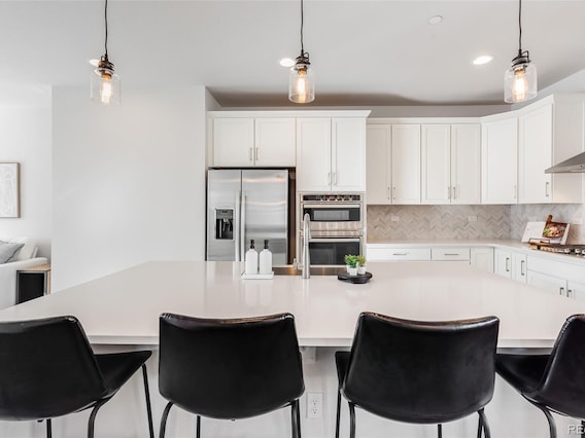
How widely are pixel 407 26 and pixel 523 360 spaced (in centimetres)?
222

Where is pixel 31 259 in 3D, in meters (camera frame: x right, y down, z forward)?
(-3.20, 0.50, 4.23)

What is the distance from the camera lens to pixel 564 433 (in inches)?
50.7

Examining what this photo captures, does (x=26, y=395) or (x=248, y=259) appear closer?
(x=26, y=395)

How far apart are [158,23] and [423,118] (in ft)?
9.48

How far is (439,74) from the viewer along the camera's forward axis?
10.6ft

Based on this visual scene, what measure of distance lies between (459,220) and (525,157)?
107 cm

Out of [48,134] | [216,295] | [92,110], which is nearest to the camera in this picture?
[216,295]

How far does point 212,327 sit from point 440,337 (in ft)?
2.03

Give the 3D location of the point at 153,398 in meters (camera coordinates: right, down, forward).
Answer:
(-0.57, 0.74, 1.40)

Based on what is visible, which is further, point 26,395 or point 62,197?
point 62,197

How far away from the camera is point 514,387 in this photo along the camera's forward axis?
1104mm

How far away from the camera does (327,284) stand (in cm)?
177

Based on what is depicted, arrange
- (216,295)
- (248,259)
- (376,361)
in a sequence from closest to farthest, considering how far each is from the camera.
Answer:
(376,361), (216,295), (248,259)

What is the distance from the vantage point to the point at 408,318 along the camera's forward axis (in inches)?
46.0

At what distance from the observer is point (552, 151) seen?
10.3 ft

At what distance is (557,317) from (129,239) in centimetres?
371

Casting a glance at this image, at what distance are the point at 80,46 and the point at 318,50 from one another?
6.36ft

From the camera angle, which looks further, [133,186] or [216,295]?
[133,186]

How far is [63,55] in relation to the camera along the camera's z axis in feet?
9.62

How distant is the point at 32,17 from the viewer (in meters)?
2.38

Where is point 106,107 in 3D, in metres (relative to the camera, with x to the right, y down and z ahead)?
(-1.99, -1.20, 3.67)

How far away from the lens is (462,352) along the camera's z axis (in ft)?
2.99
